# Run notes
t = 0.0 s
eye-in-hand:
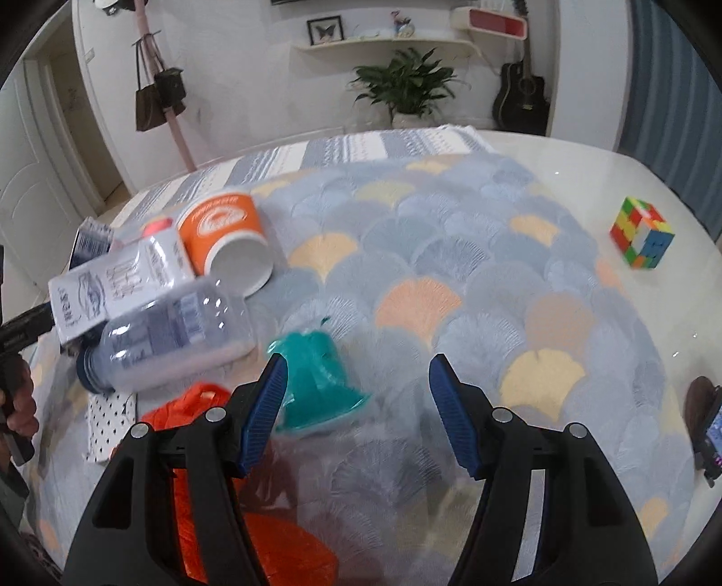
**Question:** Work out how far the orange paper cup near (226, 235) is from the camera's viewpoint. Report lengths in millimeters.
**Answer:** It's roughly 178 mm from the lens.

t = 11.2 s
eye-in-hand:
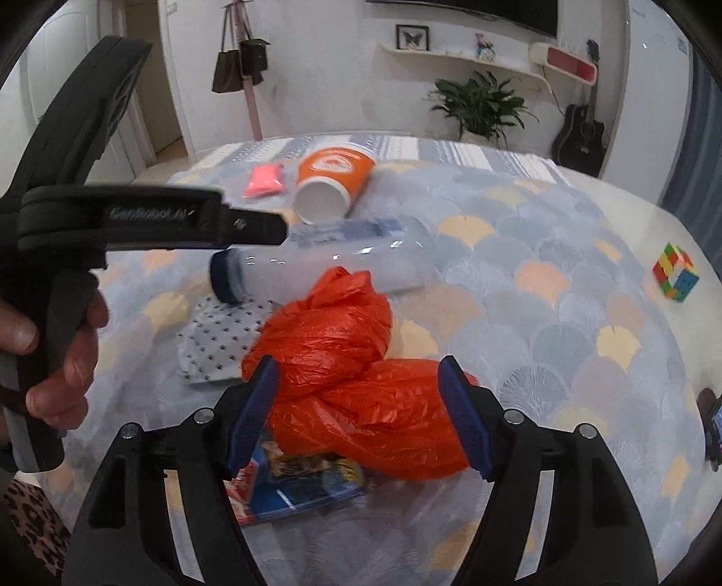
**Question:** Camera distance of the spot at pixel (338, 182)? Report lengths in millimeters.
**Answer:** Close to 240 mm.

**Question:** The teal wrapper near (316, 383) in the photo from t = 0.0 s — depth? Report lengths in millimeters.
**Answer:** 133 mm, roughly.

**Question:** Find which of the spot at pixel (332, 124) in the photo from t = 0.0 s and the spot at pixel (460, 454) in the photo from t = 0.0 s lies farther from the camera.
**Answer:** the spot at pixel (332, 124) in the photo from t = 0.0 s

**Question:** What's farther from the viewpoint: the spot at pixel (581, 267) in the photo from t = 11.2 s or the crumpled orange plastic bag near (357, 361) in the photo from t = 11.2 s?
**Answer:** The spot at pixel (581, 267) in the photo from t = 11.2 s is the more distant one.

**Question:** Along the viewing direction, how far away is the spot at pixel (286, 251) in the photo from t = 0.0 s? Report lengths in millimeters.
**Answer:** 231 mm or so.

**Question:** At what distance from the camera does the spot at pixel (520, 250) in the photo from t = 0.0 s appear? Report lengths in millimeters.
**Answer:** It's roughly 198 mm from the lens.

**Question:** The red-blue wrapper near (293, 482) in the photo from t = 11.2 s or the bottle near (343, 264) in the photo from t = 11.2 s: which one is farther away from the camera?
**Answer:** The more distant is the bottle.

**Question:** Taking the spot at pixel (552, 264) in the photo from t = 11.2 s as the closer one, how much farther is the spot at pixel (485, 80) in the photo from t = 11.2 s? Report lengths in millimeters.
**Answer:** Depth difference is 839 mm.

